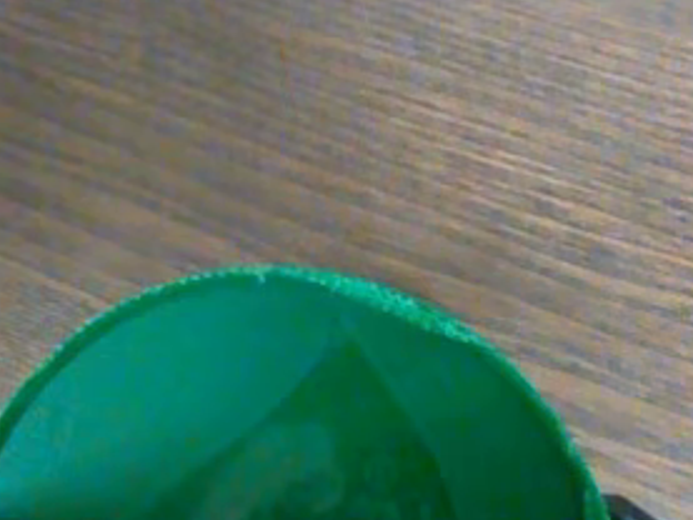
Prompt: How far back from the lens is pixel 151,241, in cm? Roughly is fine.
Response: 17 cm

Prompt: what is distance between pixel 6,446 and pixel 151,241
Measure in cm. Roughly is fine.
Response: 10 cm

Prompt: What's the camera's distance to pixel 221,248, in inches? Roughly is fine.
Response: 7 in

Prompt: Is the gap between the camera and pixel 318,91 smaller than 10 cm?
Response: nope

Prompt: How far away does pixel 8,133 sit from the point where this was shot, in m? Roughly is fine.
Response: 0.18 m

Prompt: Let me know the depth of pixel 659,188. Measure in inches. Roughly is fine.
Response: 7 in

